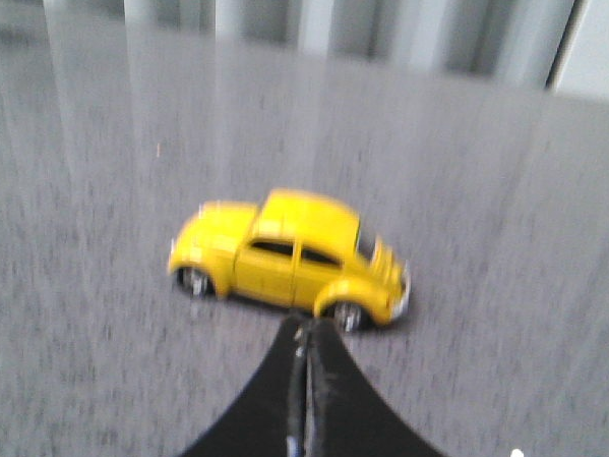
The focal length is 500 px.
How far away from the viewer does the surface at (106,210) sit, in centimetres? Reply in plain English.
The distance from the camera to the surface at (106,210) is 28 centimetres.

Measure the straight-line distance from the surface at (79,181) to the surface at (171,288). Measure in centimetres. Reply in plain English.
Going straight from the surface at (79,181) to the surface at (171,288) covers 11 centimetres.

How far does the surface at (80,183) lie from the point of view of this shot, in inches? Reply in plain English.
From where the picture was taken, the surface at (80,183) is about 12 inches away.

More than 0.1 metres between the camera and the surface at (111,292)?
Yes

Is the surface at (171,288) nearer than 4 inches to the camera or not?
No

